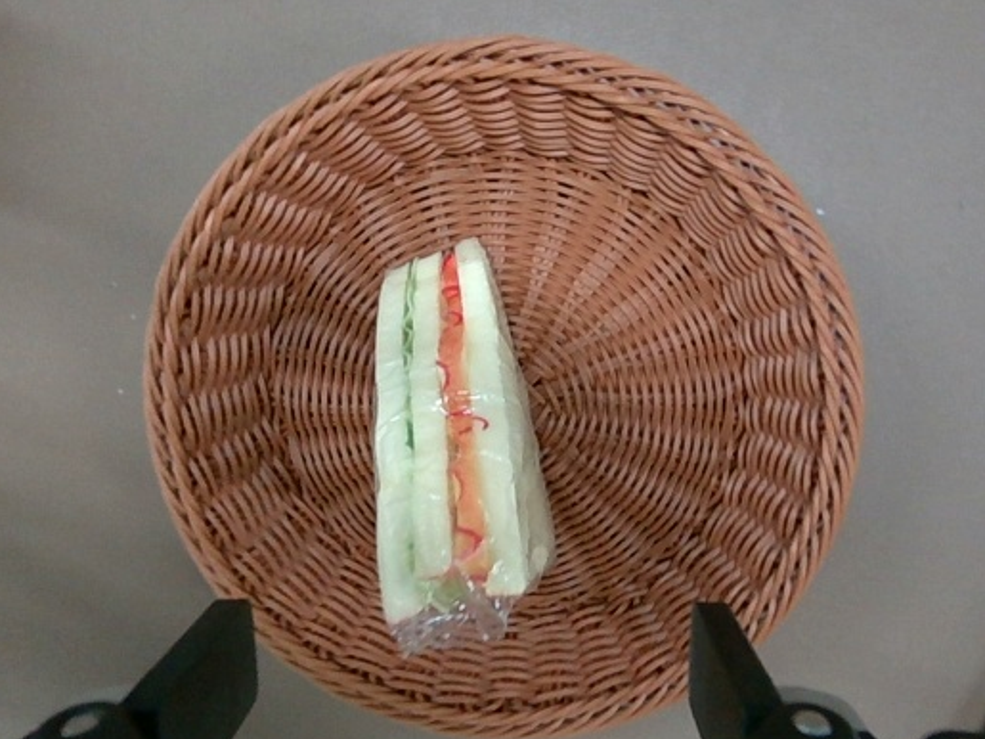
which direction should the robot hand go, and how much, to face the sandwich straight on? Adjust 0.5 inches left and 0.5 inches up.
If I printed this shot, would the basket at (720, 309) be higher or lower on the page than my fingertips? The basket at (720, 309) is higher in the shot.
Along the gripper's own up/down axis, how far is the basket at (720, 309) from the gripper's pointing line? I'd say 2.1 inches up.
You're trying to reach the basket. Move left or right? right
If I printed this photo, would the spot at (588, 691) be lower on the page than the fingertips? Yes.
